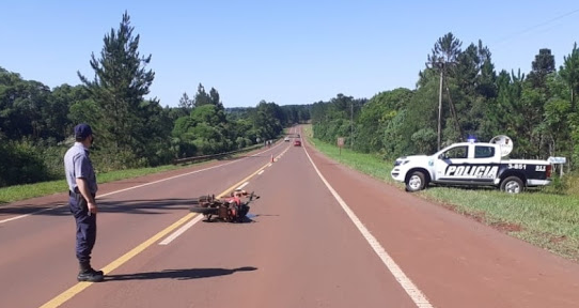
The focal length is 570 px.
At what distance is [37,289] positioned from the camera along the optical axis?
6.45 m

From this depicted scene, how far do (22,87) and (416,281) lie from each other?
84505mm

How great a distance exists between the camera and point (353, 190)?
20.9 meters

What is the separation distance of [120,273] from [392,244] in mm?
4504

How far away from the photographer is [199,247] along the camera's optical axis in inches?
358

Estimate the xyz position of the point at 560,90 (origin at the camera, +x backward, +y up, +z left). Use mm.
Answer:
(-51267, 5819, -24782)

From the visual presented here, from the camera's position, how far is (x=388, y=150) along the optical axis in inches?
2619

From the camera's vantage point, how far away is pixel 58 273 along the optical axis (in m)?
7.28

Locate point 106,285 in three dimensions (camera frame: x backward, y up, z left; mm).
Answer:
(-6634, -1523, 2130)

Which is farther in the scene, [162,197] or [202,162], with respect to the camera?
[202,162]

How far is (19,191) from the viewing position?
65.7 feet

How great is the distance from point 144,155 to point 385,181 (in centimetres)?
2884

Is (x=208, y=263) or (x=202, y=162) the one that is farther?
(x=202, y=162)

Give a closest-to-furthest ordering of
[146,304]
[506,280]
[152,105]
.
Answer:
[146,304] → [506,280] → [152,105]

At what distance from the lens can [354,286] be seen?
263 inches

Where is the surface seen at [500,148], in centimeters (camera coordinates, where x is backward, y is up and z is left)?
(-2041, 21, -768)

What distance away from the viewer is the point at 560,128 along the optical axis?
1948 inches

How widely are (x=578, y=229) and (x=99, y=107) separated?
43.9m

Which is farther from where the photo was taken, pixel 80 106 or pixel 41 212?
pixel 80 106

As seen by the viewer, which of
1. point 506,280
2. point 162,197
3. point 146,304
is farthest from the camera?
point 162,197

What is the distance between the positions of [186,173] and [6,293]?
27513mm

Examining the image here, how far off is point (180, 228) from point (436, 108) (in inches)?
1802

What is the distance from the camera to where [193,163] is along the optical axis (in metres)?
55.0
